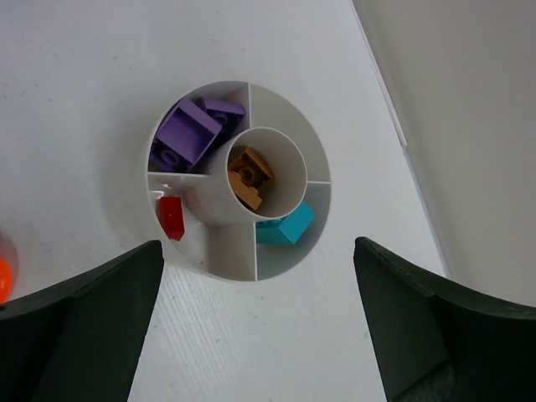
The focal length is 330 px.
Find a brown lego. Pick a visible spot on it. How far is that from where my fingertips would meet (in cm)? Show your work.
Where the fingertips would meet: pixel (258, 246), depth ≈ 14.9 cm
Brown lego: pixel (249, 175), depth ≈ 26.6 cm
Forward = object depth - fingertip depth = 26.6 - 14.9 = 11.7 cm
Right of the fingertips ≈ -1.1 cm
Down from the fingertips ≈ -4.2 cm
Straight-line distance = √(forward² + right² + down²) = √(11.7² + (-1.1)² + (-4.2)²) = 12.5 cm
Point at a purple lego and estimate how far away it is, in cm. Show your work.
Position in the image: (187, 131)
Edge pixels: (159, 167), (204, 111)
Apparent size = √((204 - 159)² + (167 - 111)²) = 72 px
Real size ≈ 5.2 cm
Distance = focal length · real size / apparent size = 330 · 5.2 / 72 = 23.8 cm
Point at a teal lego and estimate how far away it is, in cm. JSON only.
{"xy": [286, 230], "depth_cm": 25.3}
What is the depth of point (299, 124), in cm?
27.3
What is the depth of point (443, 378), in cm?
7.3
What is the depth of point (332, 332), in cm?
37.7
